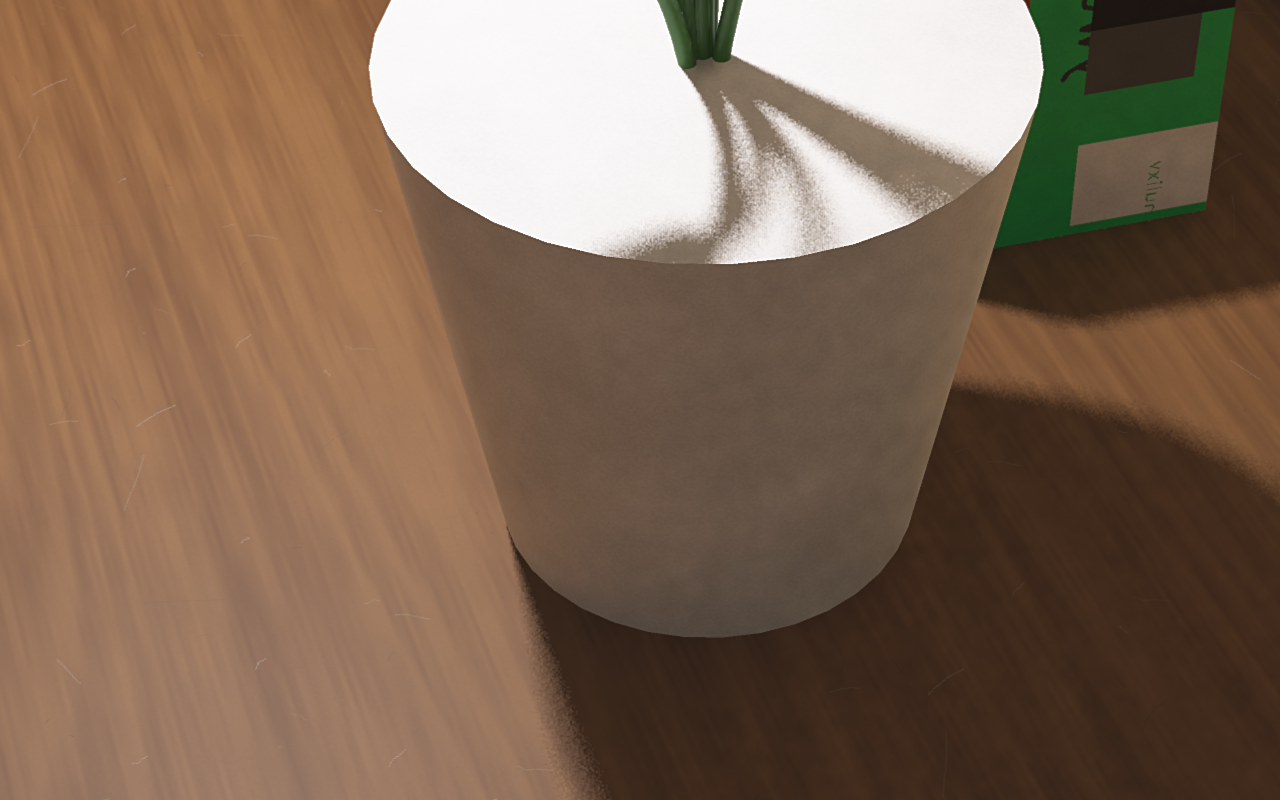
Operator: From the camera, how far is the surface at (445, 567)? In cm, please.
Robot: 66.6
Operator: Checking: how far is the surface at (880, 421) from the surface at (762, 216)? In cm, please.
Robot: 6.9
Operator: Let me know the depth of the surface at (1072, 137). In cm, please.
Robot: 73.1
Operator: Depth reading at the surface at (880, 421)? In cm, please.
Robot: 60.5
Operator: Depth of the surface at (917, 98) from the viewer? In cm, please.
Robot: 58.5
Operator: 20 cm: is the surface at (762, 216) farther than that from the camera? Yes or no?
Robot: yes
